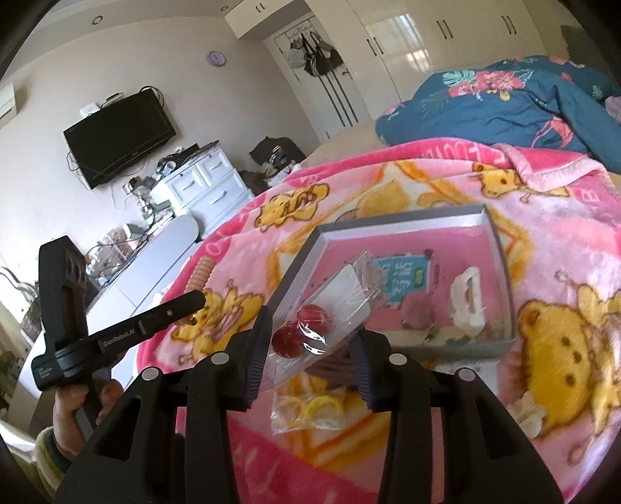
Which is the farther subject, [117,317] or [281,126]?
[281,126]

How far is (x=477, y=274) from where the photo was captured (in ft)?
0.708

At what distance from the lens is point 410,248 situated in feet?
1.113

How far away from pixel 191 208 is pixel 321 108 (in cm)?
260.5

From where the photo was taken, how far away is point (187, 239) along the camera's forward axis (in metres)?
1.248

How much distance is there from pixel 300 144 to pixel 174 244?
2304 mm

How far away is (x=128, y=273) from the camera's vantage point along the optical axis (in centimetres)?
93.6

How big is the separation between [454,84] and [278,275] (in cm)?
66.6

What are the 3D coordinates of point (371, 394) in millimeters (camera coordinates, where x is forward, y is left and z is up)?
(64, -20, -44)

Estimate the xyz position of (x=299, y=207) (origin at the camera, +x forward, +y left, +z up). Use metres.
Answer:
(0.646, 0.026, 0.128)

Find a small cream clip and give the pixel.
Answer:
[527, 417]

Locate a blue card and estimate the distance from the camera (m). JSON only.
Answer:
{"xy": [403, 277], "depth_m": 0.301}

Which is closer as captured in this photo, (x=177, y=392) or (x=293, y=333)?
(x=177, y=392)

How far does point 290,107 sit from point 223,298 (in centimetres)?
311.3

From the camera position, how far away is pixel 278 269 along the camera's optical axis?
0.453 meters

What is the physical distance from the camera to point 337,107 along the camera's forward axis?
2.868m

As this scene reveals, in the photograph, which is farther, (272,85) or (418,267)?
(272,85)

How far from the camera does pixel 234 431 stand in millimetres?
217

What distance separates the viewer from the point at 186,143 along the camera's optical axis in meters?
1.582
